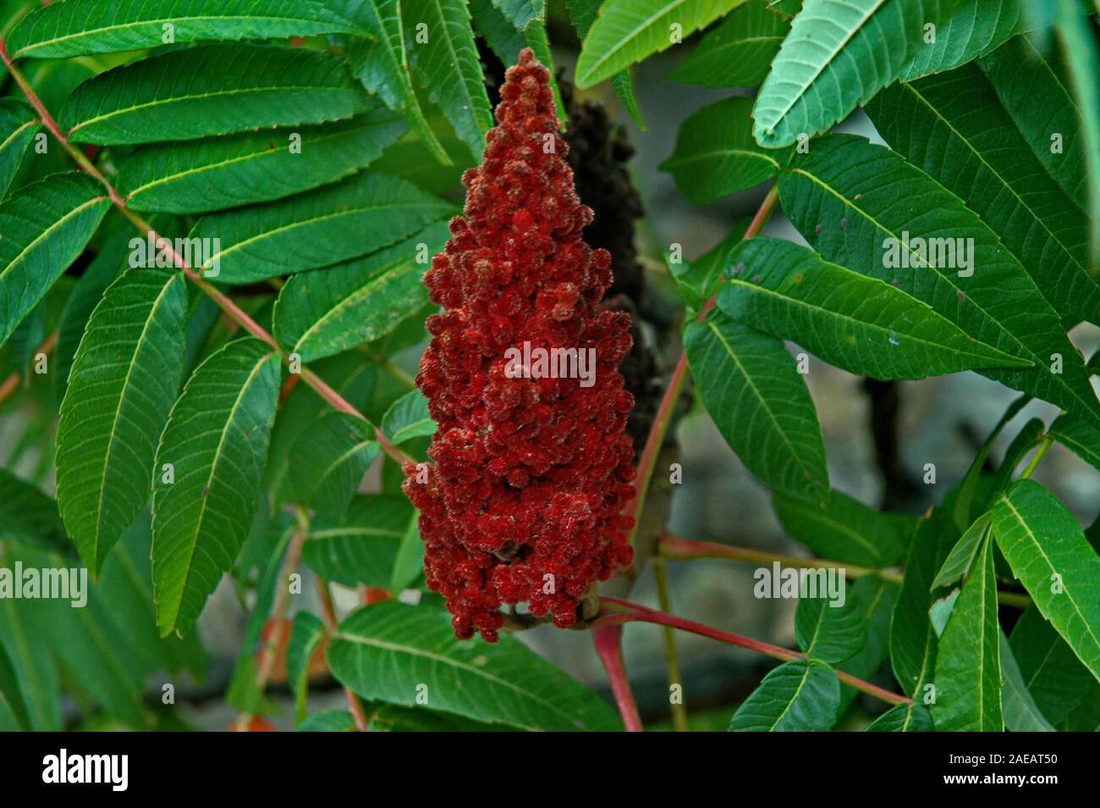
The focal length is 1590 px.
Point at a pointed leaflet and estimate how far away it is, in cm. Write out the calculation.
Pixel: (211, 94)
Edge pixels: (57, 116), (354, 80)
Size in pixels = √((354 - 57)² + (116 - 80)²) = 299 px
Actual size ≈ 9.0 cm
Distance = focal length · actual size / size in pixels = 1590 · 9.0 / 299 = 47.9 cm
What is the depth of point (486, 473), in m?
0.429
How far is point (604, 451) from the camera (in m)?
0.436
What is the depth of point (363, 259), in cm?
50.2
